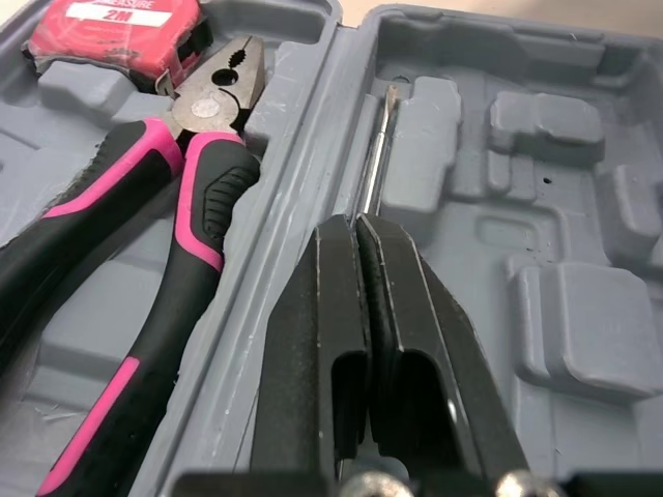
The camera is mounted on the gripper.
Depth ordering question: the spot at (510,410) in front of the spot at (470,24) relative to the camera? Yes or no?
Answer:
Yes.
Which of these two is further from the camera: the spot at (75,171), the spot at (398,363)?
Answer:
The spot at (75,171).
How far away from the viewer does the spot at (149,473) sit?
Answer:
78 millimetres.
Give me the range from the camera to the spot at (270,233).
Answer:
105 millimetres.
What depth would a depth sensor at the camera report for the spot at (341,161)?
Answer:
119 millimetres.
